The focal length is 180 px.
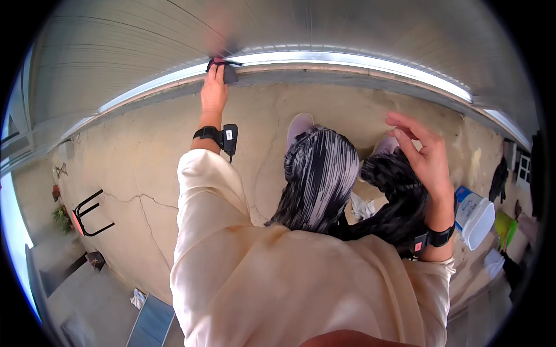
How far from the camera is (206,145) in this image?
1.189 ft

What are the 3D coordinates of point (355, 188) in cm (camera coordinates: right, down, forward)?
(36.0, 5.6, 71.2)

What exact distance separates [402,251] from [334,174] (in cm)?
25.5

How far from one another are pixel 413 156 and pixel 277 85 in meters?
0.59

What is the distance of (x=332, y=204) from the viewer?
285 millimetres

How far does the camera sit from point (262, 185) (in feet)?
2.63

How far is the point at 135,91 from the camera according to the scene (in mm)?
501

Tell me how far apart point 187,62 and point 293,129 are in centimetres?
44.0

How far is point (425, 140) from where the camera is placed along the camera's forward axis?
0.530 ft

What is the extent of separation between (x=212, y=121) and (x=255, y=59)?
0.22 meters

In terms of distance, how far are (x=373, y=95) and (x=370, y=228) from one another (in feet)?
1.67

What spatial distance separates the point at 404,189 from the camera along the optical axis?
1.088ft

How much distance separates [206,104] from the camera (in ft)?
1.34

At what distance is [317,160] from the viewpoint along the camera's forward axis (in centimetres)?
26.3

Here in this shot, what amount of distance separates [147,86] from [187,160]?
1.493 ft

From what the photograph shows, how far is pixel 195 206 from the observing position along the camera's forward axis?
9.96 inches

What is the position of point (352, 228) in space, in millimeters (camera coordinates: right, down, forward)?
(219, 144, 435)

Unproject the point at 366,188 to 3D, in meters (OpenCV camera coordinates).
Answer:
(0.405, 0.056, 0.693)
